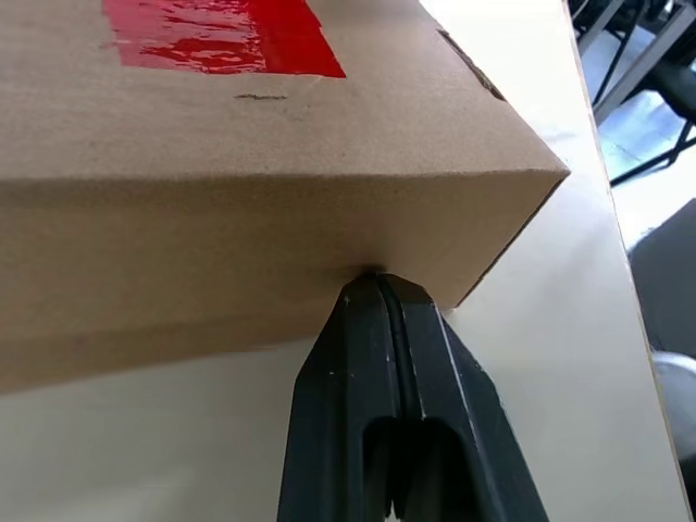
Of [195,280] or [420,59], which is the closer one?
[195,280]

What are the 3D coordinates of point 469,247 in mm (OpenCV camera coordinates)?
(30, -4, 104)

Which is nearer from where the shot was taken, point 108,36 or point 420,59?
point 108,36

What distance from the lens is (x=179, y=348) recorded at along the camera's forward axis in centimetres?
9.6

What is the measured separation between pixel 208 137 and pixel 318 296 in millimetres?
41

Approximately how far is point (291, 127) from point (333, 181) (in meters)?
0.01

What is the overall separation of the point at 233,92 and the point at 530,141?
0.07 metres

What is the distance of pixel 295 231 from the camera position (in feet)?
0.25

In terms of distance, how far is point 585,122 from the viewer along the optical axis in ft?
0.88

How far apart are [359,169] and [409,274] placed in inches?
1.41

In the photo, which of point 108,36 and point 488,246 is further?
point 488,246

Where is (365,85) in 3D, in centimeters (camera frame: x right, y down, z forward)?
(0.4, -3.8, 9.3)

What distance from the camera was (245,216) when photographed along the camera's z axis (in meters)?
0.07

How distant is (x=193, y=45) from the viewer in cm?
8.3

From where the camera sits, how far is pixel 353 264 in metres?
0.09

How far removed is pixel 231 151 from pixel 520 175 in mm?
60

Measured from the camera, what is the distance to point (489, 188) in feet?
0.29

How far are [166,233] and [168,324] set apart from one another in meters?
0.03

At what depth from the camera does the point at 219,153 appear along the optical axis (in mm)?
64

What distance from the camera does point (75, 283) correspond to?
0.07 m

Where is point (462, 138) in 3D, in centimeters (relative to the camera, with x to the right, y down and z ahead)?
(2.4, -2.6, 9.0)
